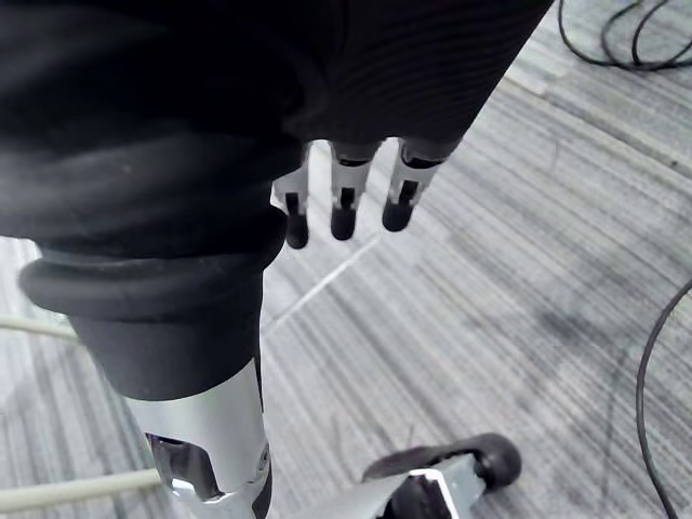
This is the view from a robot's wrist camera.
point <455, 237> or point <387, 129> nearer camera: point <387, 129>
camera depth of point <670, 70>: 45.1cm
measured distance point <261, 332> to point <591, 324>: 47.3cm
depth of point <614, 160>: 44.7cm
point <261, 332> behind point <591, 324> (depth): 15.9cm
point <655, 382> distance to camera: 35.9cm
